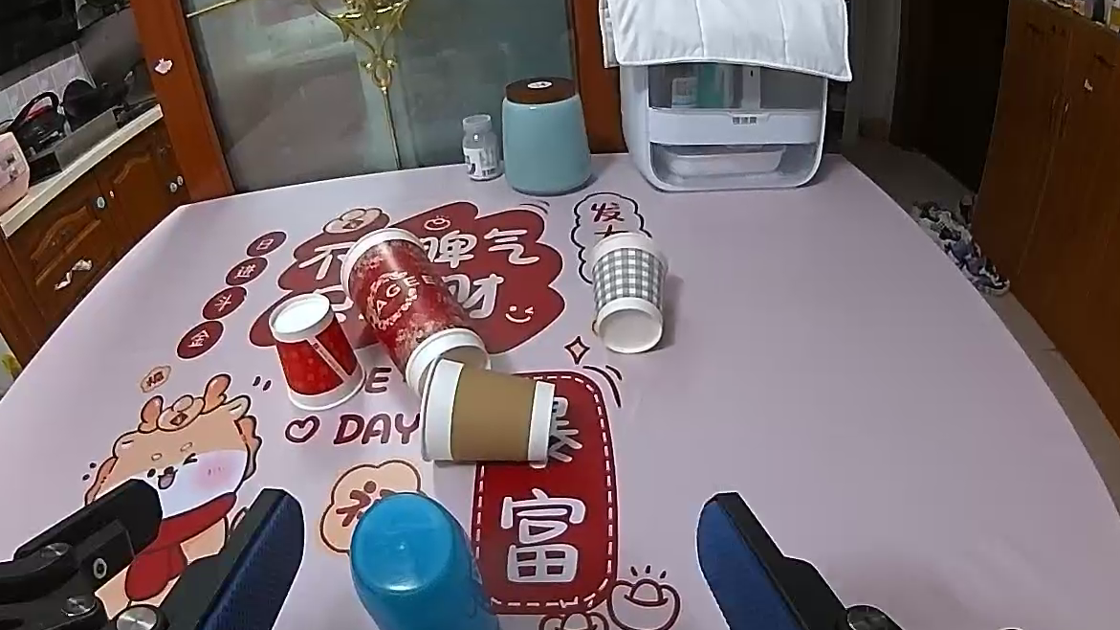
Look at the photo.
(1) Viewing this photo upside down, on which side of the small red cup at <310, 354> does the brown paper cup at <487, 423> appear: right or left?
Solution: left
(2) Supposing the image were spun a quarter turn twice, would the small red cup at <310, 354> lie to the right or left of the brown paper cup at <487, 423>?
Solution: right
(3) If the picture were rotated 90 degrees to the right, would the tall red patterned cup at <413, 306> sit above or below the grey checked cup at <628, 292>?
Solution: above
